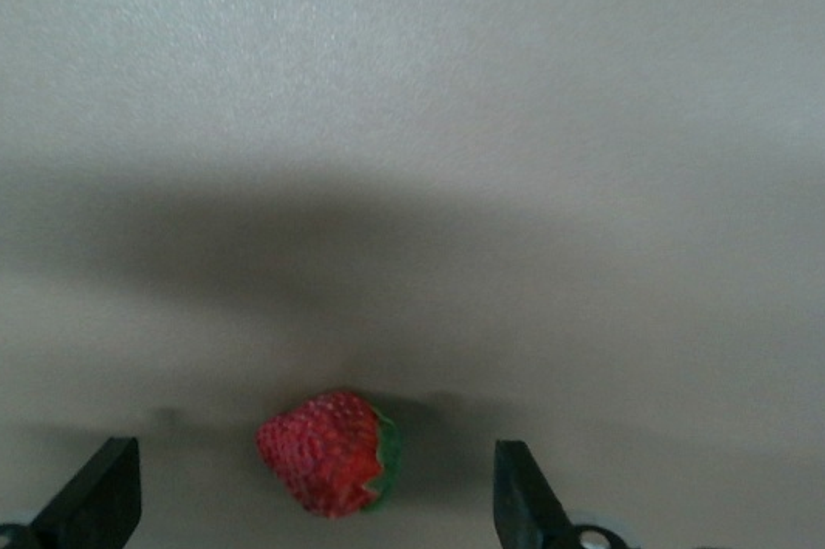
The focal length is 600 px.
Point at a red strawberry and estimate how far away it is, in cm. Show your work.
Position in the image: (332, 447)
Endpoints: (299, 407), (378, 501)
Span in the image = sqrt((378 - 299)**2 + (501 - 407)**2) = 123 px
Real span ~ 3.1 cm
Distance = focal length * real span / span in the image = 600 * 3.1 / 123 = 15.1 cm
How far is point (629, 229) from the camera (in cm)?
17.2
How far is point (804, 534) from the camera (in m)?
0.195
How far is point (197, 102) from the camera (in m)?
0.152
